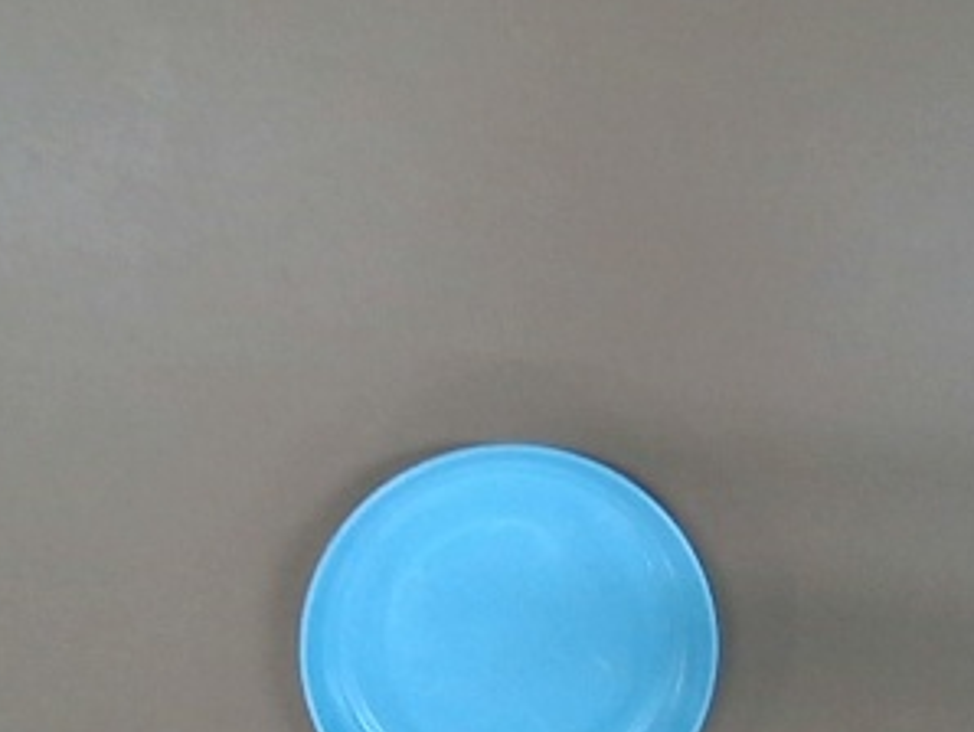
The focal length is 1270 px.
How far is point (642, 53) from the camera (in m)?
0.61
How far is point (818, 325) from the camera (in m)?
0.62
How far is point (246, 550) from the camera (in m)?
0.62
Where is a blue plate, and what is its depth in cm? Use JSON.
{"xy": [511, 619], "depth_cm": 62.4}
